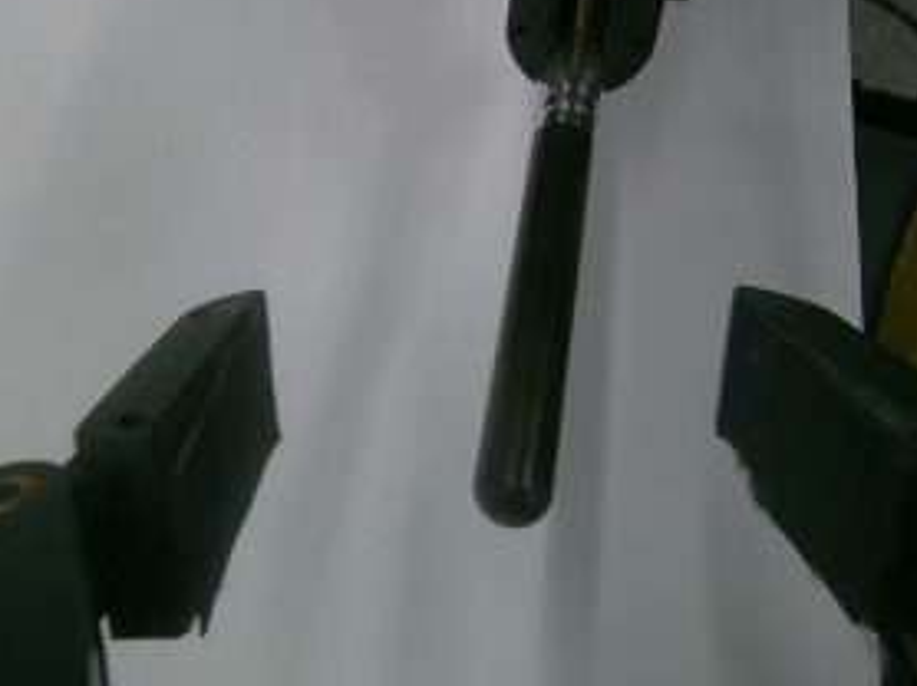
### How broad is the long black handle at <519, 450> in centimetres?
1.0

